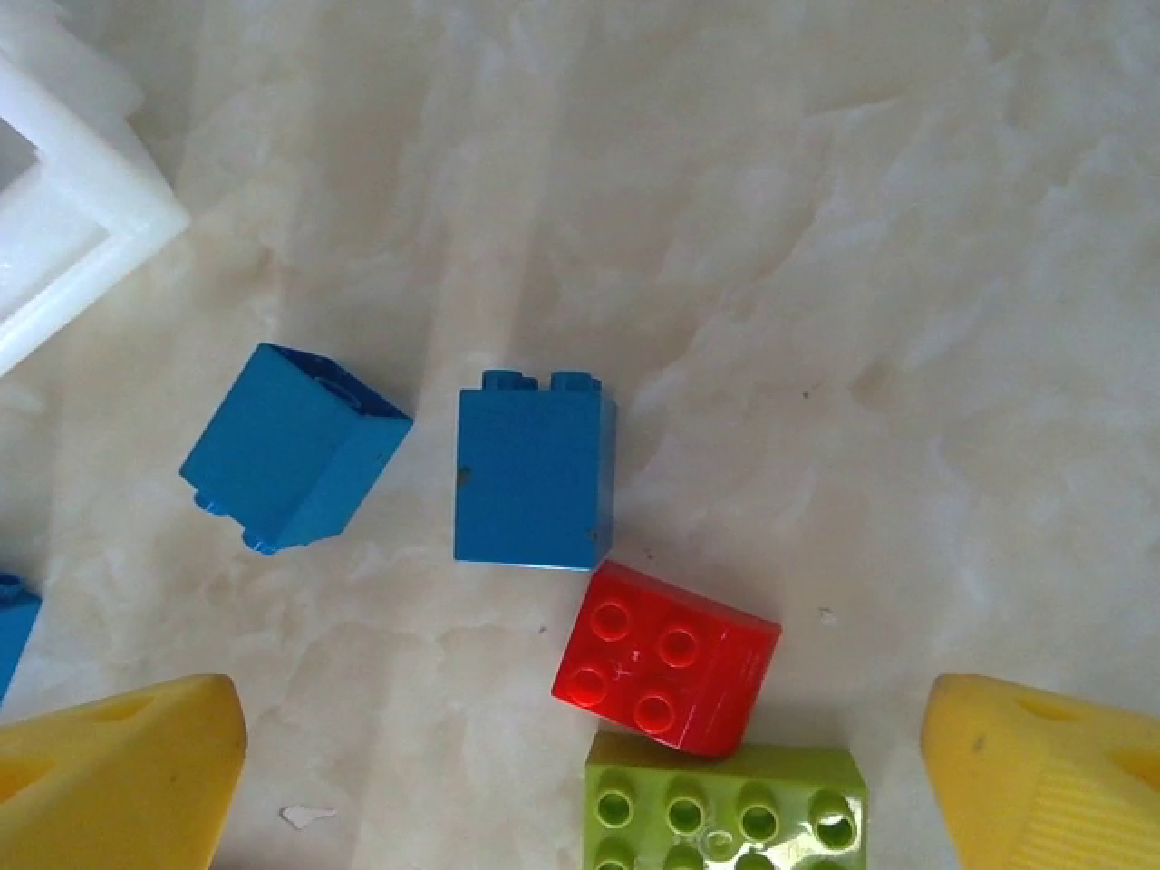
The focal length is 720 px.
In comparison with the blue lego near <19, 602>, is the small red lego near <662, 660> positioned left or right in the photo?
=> right
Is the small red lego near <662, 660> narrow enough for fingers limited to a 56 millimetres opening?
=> yes
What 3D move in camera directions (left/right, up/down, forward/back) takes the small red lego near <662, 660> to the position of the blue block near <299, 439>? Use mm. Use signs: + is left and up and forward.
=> 83, 50, 3
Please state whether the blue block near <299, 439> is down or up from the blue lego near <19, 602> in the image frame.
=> up
